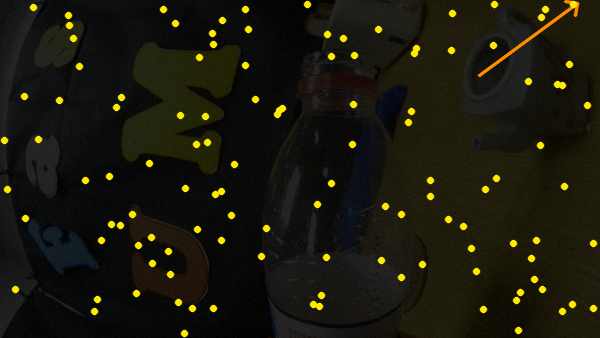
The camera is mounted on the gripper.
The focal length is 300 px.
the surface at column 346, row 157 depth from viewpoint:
0.099 metres
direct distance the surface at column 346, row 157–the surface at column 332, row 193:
0.015 metres
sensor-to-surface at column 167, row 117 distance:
0.688 metres
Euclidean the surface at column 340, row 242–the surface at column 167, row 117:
0.716 metres
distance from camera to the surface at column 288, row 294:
0.097 metres
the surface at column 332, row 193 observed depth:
0.095 metres
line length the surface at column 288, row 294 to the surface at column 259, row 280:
0.691 metres
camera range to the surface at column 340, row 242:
0.093 metres
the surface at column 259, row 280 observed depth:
0.720 metres
